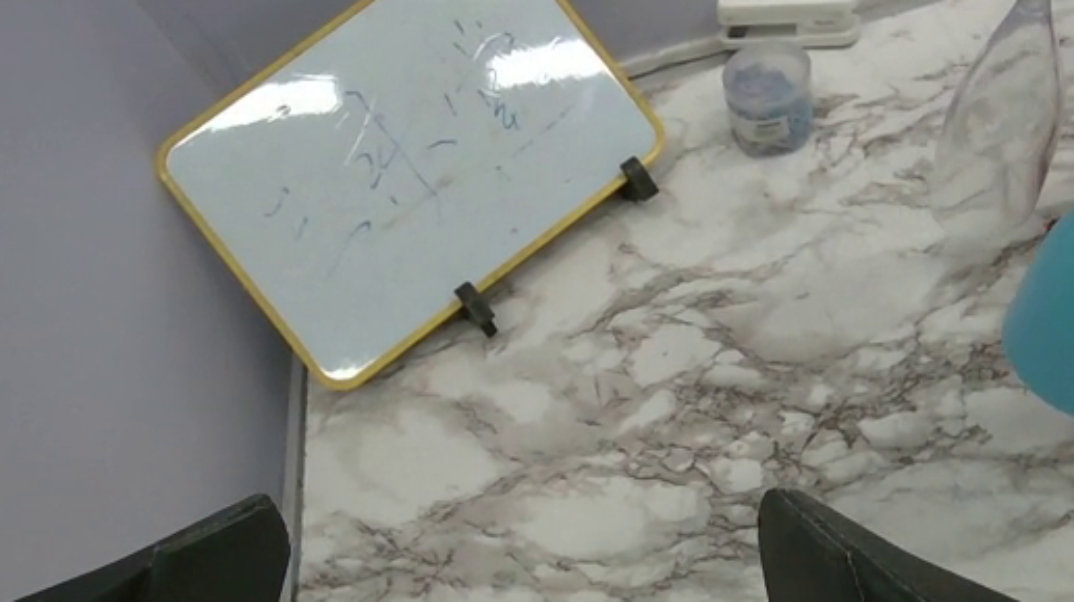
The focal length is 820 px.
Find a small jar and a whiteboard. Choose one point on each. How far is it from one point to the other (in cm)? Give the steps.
Small jar: pixel (767, 75), depth ≈ 55.5 cm
Whiteboard: pixel (424, 142), depth ≈ 56.2 cm
Difference across the image ≈ 24.0 cm
Depth difference = 56.2 - 55.5 = 0.7 cm
Total distance = sqrt(difference across the image^2 + depth difference^2) = sqrt(24.0^2 + 0.7^2) = 24.0 cm
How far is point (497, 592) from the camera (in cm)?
48.6
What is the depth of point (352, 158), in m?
0.558
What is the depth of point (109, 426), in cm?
44.9
